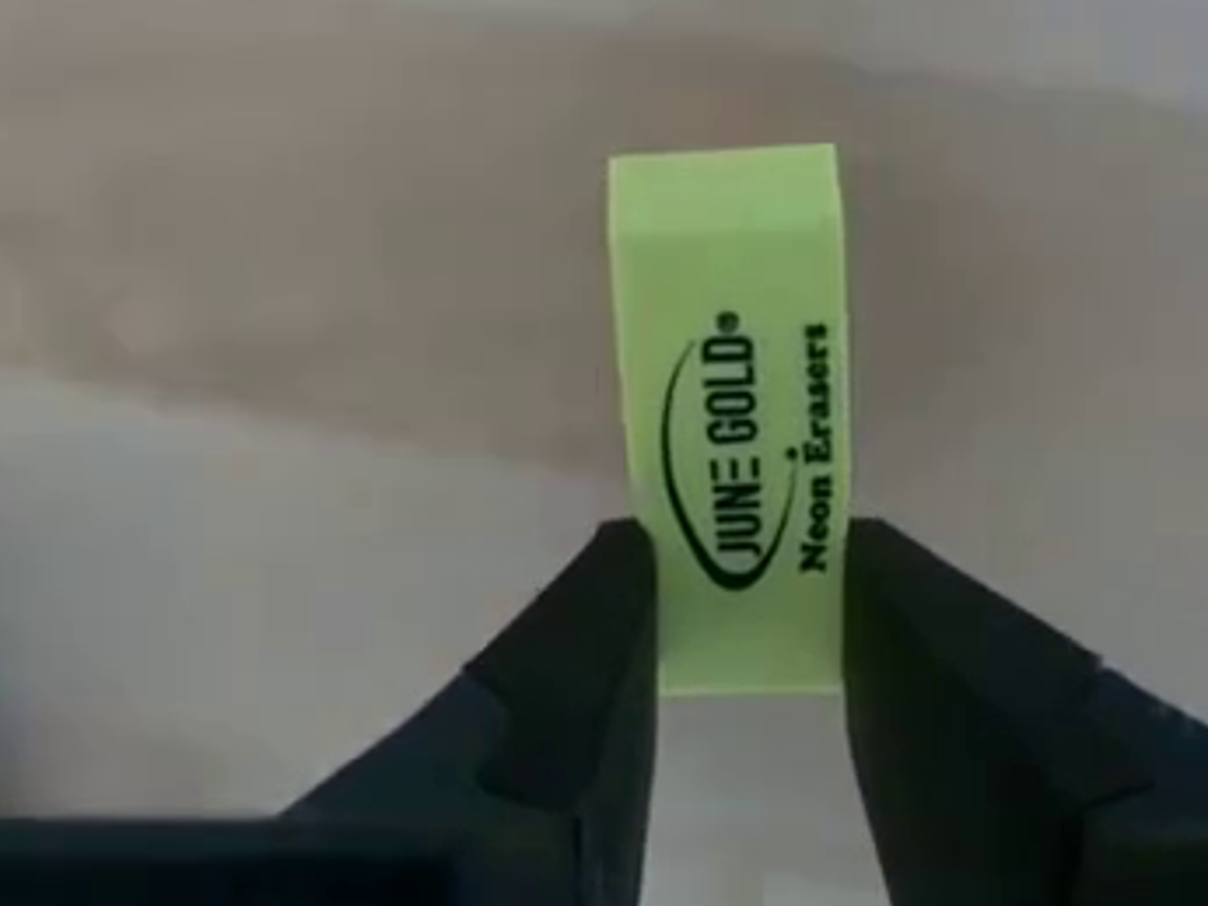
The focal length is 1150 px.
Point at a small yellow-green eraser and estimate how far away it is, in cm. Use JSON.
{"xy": [726, 218], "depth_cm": 9.6}
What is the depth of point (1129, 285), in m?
0.118
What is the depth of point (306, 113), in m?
0.119
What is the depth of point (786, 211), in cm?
9.6
